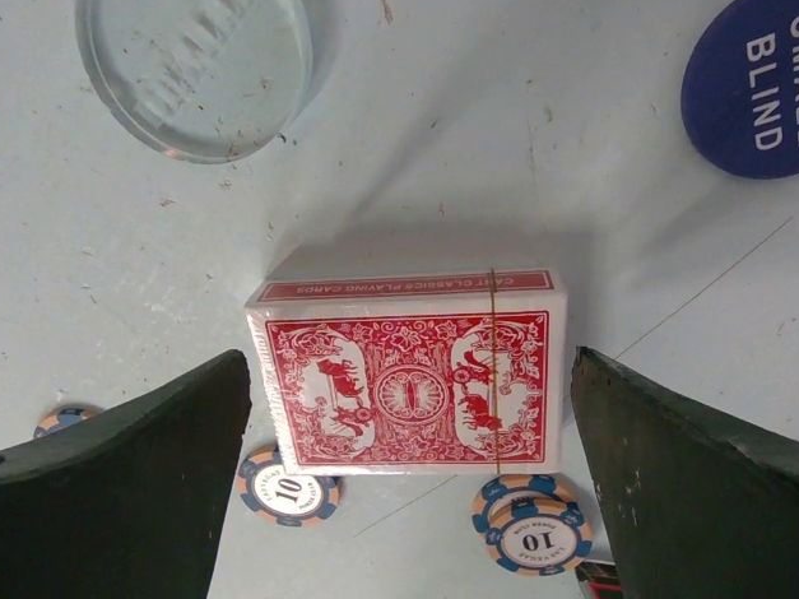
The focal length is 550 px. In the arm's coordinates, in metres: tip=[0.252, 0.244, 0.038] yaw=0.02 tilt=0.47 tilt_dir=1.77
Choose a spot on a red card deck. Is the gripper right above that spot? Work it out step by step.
Red card deck: at (412, 362)
Where the gripper would land: (411, 345)
Error right in the picture ≈ 0.000 m
Error up in the picture ≈ -0.006 m
Picture right, in the arm's axes = (cos(yaw), sin(yaw)) = (cos(0.02), sin(0.02)) = (1.000, 0.020)
Picture up, in the arm's axes = (-sin(yaw), cos(yaw)) = (-0.020, 1.000)
Move = error right * picture right + error up * picture up = 0.000 * (1.000, 0.020) + (-0.006) * (-0.020, 1.000) = (0.000, -0.006) m
Goal = tip + move = (0.252, 0.244) + (0.000, -0.006) = (0.252, 0.238) m
Length of the move = sqrt(0.000^2 + (-0.006)^2) = 0.006 m
Lined up (within 0.02 m)? 0.006 < 0.02, so yes
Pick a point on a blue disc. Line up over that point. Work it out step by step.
Blue disc: at (790, 70)
Where the gripper would land: (411, 345)
Error right in the picture ≈ 0.090 m
Error up in the picture ≈ 0.072 m
Picture right, in the arm's axes = (cos(yaw), sin(yaw)) = (cos(0.02), sin(0.02)) = (1.000, 0.020)
Picture up, in the arm's axes = (-sin(yaw), cos(yaw)) = (-0.020, 1.000)
Move = error right * picture right + error up * picture up = 0.090 * (1.000, 0.020) + 0.072 * (-0.020, 1.000) = (0.089, 0.074) m
Goal = tip + move = (0.252, 0.244) + (0.089, 0.074) = (0.341, 0.318) m
Length of the move = sqrt(0.089^2 + 0.074^2) = 0.116 m
Lined up before moving (within 0.02 m)? 0.116 >= 0.02, so no
